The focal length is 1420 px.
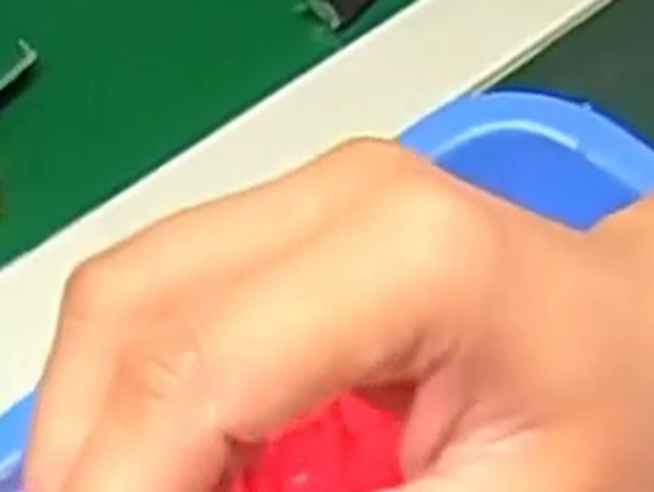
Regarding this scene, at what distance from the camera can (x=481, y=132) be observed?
369 millimetres

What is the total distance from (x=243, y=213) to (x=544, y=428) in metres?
0.05

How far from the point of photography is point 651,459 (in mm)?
211

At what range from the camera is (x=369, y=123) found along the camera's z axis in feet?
1.39

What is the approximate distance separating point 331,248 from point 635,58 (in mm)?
264

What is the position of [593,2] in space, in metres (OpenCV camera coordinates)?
(0.084, -0.076, 0.439)

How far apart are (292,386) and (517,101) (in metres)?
0.21

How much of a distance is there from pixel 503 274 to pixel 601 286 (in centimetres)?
2.5

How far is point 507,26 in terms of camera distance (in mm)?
433

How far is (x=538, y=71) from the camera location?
42.5 cm

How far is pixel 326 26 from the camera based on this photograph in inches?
17.92

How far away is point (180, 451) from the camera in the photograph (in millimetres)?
176

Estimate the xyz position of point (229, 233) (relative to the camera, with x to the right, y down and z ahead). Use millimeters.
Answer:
(-14, -2, 200)

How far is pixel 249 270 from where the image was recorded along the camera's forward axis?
0.636ft

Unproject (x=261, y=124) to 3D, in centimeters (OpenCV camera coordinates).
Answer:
(-1.9, -3.6, 41.6)

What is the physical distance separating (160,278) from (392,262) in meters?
0.03

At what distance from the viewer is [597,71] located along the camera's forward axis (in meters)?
0.43
